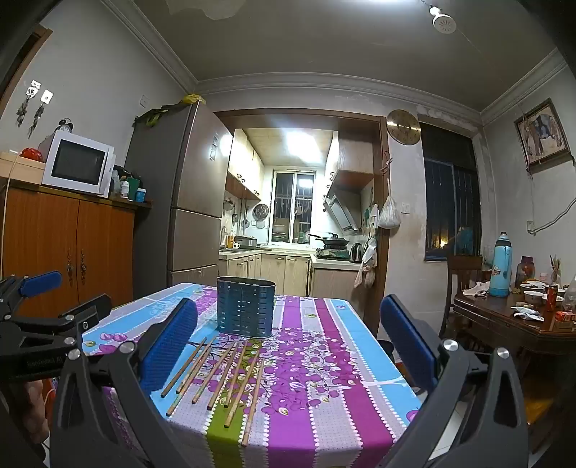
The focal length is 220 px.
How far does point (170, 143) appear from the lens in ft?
3.672

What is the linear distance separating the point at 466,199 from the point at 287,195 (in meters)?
3.008

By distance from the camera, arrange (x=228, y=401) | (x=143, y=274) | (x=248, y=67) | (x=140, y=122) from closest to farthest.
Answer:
(x=228, y=401)
(x=143, y=274)
(x=140, y=122)
(x=248, y=67)

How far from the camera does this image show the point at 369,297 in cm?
180.5

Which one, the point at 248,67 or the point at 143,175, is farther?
the point at 248,67

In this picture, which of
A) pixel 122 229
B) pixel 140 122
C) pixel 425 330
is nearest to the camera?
pixel 425 330

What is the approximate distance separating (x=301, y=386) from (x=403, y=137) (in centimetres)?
200.0

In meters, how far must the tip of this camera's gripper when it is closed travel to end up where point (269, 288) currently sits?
0.398

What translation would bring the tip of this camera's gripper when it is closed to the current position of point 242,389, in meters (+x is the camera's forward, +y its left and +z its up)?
(0.165, 0.077, -0.211)

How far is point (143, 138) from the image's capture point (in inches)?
46.36

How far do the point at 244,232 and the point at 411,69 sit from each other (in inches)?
138.10

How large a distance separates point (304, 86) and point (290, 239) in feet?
8.910

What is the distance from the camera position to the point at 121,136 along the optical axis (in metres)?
1.103

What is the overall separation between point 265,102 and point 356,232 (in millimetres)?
1777

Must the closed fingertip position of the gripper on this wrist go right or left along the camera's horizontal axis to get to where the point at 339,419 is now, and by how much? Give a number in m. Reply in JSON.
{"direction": "right", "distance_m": 0.072}

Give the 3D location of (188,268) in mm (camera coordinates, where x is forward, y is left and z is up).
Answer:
(1215, 603, -180)

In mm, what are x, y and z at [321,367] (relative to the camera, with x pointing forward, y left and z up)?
(390, -65, -261)

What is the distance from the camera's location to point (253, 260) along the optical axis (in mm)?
2982

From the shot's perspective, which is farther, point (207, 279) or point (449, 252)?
point (449, 252)

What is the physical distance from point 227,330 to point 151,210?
981mm

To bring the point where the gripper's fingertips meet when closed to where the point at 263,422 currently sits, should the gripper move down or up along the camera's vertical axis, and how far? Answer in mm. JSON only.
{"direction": "down", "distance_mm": 219}

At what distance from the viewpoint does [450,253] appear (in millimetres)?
1668

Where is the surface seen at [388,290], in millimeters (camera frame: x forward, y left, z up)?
(1607, -798, -416)

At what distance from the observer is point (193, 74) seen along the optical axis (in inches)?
62.92

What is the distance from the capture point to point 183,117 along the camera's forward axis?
111.1cm

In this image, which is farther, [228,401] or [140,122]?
[140,122]

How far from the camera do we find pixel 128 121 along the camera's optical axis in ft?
3.677
